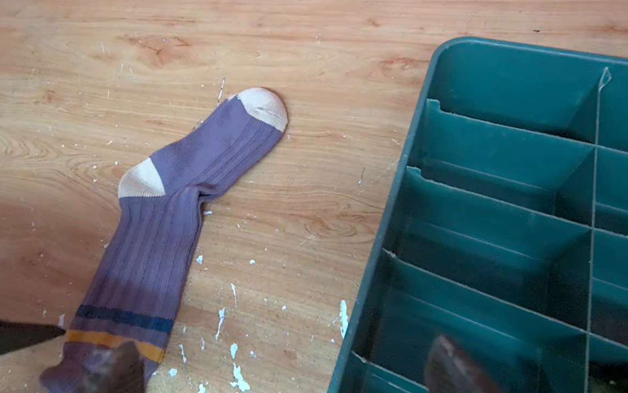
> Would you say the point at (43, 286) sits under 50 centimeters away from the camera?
yes
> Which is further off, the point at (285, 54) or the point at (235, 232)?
the point at (285, 54)
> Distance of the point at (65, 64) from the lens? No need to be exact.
49 centimeters
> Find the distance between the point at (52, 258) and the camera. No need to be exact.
36 centimeters
